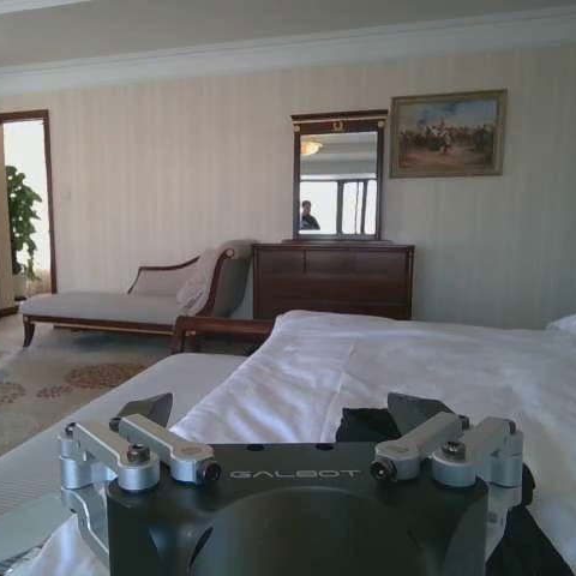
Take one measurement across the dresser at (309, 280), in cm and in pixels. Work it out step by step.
Real size ≈ 113.3 cm
Opposite edges: (253, 280), (412, 280)
Apparent size = 412 − 253 = 159 px
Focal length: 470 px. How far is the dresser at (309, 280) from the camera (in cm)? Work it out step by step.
Distance from the camera = focal length × real size ÷ apparent size = 470 × 113.3 ÷ 159 = 334.9 cm
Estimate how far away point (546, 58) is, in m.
3.285
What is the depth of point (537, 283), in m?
3.479
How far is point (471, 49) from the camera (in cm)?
340.2
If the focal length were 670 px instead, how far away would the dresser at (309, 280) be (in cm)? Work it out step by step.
Distance from the camera = focal length × real size ÷ apparent size = 670 × 113.3 ÷ 159 = 477.4 cm
